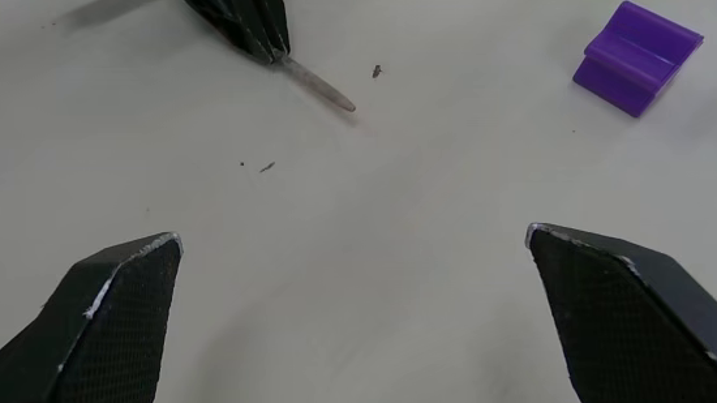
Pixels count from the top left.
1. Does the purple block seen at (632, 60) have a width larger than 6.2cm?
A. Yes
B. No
B.
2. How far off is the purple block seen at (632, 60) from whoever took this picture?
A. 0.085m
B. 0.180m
B.
